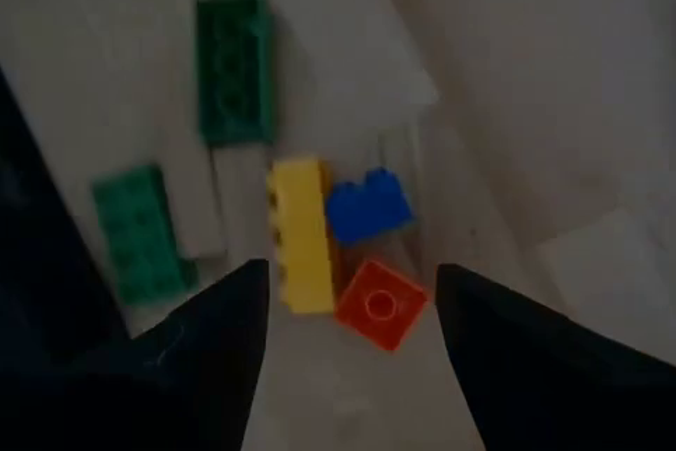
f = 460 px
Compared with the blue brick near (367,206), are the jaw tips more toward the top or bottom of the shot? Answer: bottom
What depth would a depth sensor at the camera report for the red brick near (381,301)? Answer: 19.5 centimeters
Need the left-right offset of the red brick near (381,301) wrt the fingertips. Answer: 1.8 centimeters to the right
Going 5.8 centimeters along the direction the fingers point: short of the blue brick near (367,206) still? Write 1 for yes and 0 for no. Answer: 1
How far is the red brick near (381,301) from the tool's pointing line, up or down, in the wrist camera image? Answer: 5.4 centimeters down
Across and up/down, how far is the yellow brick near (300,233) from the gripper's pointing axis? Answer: 1.7 centimeters to the left and 2.4 centimeters down
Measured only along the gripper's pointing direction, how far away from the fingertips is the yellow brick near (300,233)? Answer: 7.9 centimeters
